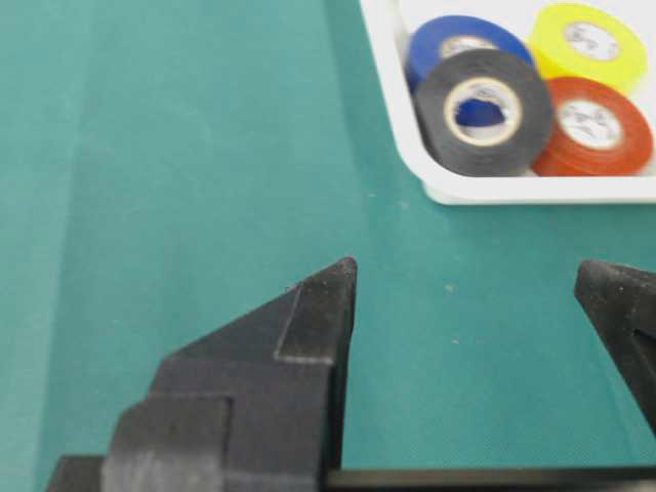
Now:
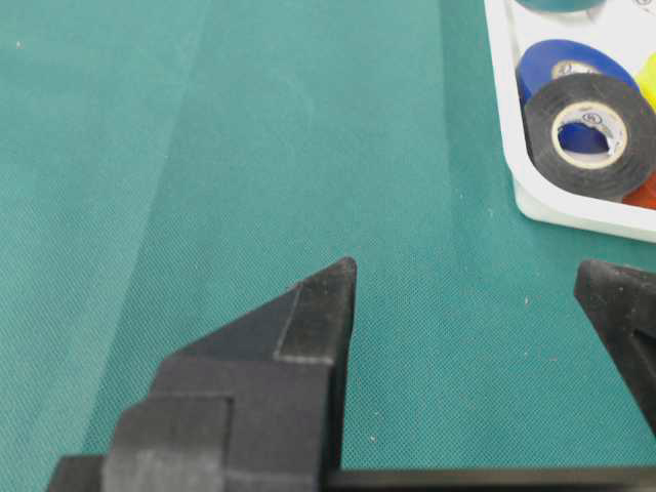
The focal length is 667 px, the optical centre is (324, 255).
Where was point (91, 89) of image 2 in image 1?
out of view
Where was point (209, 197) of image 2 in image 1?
[118, 247]
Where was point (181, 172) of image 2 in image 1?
[86, 228]
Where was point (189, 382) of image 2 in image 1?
on the gripper
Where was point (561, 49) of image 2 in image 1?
[446, 25]
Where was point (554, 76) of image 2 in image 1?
[442, 55]
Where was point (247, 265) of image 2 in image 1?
[167, 310]
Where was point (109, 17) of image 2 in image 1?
out of view
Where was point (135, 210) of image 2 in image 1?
[44, 277]
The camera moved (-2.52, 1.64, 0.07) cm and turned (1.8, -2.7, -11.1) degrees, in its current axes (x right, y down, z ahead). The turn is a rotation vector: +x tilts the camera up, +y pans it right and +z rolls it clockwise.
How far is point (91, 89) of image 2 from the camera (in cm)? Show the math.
Same point in image 1: out of view, so can't triangulate
Depth ≈ 33.2 cm
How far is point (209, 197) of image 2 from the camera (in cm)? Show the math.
Same point in image 1: (118, 247)
Lens distortion: small
Corrected for the turn = (118, 247) rotated by (-1.8, 2.7, 11.1) degrees = (155, 232)
Shift in x = 155 − 209 = -54 px
Pixels from centre = 155 − 324 = -169 px
Depth = (focal length × move right − pixels from centre × move ahead) ÷ shift = (667 × (-2.52) − (-169) × 0.07) ÷ (-54) = (-1680.84 − (-11.83)) ÷ (-54) = -1669.01 ÷ (-54) = 30.9 cm
